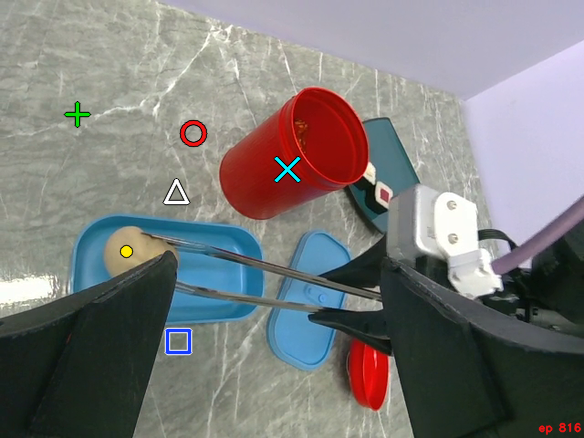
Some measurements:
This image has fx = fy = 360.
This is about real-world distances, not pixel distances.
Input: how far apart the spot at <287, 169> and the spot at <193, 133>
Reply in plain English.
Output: The segment joining the spot at <287, 169> and the spot at <193, 133> has a length of 159 mm.
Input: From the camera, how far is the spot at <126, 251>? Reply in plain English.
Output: Relative to the camera, the spot at <126, 251> sits at a depth of 312 mm.
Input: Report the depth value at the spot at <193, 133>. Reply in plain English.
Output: The camera's distance to the spot at <193, 133> comes out to 440 mm.
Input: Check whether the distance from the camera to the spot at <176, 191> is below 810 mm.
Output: yes
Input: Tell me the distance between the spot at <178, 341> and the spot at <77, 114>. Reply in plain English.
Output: The spot at <178, 341> and the spot at <77, 114> sit about 258 mm from each other.
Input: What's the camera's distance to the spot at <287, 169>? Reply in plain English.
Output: The camera's distance to the spot at <287, 169> comes out to 350 mm.
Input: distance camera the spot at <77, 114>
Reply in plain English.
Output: Seen from the camera, the spot at <77, 114> lies at a depth of 366 mm.
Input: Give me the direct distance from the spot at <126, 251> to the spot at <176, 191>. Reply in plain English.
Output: The straight-line distance between the spot at <126, 251> and the spot at <176, 191> is 117 mm.
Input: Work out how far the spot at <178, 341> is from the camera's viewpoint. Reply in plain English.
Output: Measured from the camera, the spot at <178, 341> is 375 mm away.
